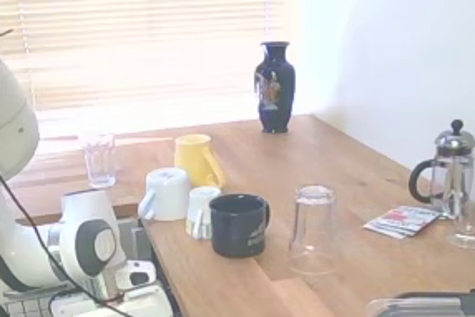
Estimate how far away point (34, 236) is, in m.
0.99
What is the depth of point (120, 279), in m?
1.07
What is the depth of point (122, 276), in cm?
107.6
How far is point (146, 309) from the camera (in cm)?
111.0
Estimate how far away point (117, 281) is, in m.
1.07
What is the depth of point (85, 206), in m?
1.02
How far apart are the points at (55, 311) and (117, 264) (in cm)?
14.2
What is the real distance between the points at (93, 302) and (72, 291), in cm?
4.3
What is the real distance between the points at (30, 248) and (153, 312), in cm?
25.1
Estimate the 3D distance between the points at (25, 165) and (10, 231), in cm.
15.8
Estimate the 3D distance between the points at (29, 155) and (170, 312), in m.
0.41
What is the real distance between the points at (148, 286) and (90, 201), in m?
0.17
